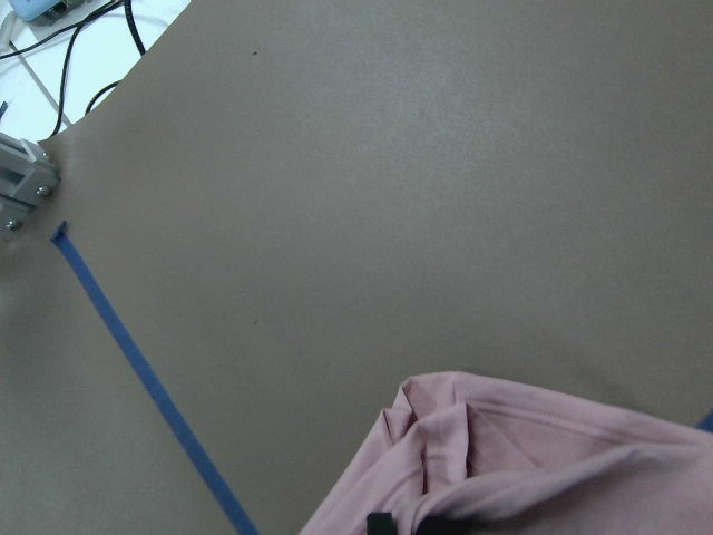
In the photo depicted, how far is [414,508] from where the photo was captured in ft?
0.702

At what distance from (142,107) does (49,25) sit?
1.062 ft

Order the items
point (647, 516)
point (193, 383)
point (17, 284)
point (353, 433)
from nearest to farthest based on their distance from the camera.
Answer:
1. point (647, 516)
2. point (353, 433)
3. point (193, 383)
4. point (17, 284)

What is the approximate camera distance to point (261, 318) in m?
0.297

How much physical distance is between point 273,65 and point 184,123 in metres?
0.072

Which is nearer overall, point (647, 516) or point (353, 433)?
point (647, 516)

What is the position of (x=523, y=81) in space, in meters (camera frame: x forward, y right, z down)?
(0.273, 0.088, -0.098)

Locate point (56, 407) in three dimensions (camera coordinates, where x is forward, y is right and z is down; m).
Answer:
(0.333, -0.195, 0.092)

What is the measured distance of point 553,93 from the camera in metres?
0.266

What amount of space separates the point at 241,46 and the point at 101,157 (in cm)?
12.7

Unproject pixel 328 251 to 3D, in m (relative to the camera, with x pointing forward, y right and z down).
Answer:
(0.292, -0.017, -0.008)

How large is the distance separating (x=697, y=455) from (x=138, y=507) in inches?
11.19

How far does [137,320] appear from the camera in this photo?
0.326 meters

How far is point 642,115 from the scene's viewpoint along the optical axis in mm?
250

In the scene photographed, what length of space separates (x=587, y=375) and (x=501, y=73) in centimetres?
16.3

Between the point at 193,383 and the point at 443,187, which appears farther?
the point at 193,383

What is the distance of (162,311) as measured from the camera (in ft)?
1.052

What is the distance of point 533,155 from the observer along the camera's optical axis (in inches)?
10.18

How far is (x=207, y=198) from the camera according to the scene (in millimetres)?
328

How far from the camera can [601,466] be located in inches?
7.98

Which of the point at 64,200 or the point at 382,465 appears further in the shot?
the point at 64,200

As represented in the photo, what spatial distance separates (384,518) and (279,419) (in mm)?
89

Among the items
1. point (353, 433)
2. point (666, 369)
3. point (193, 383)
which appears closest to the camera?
point (666, 369)
